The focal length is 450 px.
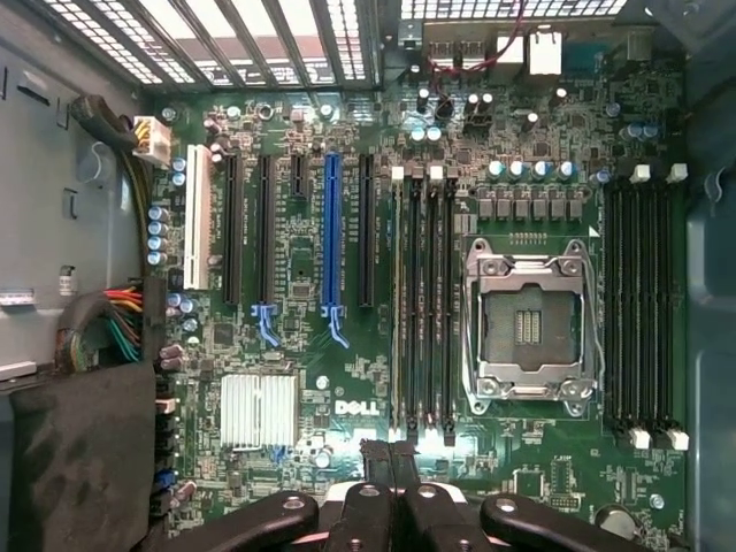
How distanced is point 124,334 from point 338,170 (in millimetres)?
152

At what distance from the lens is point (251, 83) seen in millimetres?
276

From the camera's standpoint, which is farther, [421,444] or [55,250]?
[421,444]

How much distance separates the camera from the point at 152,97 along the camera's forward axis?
0.941 ft

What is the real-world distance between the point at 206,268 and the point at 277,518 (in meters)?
0.22

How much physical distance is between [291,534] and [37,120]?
221 millimetres

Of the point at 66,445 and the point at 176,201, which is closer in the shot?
the point at 66,445

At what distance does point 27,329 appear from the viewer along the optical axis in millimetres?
200

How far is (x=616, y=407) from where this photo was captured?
26.1cm

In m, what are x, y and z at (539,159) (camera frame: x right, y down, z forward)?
(0.104, -0.074, 0.272)

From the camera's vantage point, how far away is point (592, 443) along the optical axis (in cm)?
26.5

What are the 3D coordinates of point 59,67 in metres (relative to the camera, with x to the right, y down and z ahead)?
(-0.150, -0.104, 0.218)

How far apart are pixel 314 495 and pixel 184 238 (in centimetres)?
17.7

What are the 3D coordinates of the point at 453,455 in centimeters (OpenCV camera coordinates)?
(5.2, 10.4, 27.0)

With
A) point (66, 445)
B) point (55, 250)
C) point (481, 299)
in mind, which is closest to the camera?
point (66, 445)

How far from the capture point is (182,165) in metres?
0.28

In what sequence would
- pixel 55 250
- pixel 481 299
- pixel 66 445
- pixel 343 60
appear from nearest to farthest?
pixel 66 445 < pixel 55 250 < pixel 343 60 < pixel 481 299

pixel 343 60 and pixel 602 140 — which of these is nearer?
pixel 343 60

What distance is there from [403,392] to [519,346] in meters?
0.07

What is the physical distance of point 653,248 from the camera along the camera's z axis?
265 mm

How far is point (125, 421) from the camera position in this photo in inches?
9.03

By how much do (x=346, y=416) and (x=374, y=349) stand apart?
0.146 feet

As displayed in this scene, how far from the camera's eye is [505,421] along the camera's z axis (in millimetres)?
268
